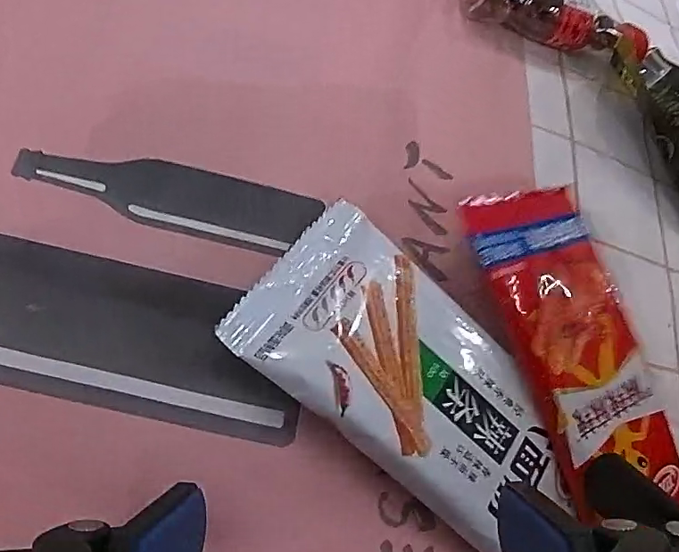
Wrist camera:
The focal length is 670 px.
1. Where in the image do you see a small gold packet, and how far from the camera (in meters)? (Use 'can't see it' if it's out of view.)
can't see it
2. Determine the distance from the white stick-snack packet at (393, 384) to the surface at (583, 481). [meters] Reply in plain English. (Use 'can't see it' if it's out of view.)
About 0.067 m, straight-line.
3. If I'm looking through this camera, how far away is the red snack packet at (581, 358) (meters)? Reply in plain English. (Use 'can't see it' if it's out of view.)
Approximately 0.209 m.
4. Give the pixel coordinates of the pink mat. (Use 'can't see it' if it's out of view.)
(37, 54)
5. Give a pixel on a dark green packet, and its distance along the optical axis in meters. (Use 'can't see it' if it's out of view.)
can't see it
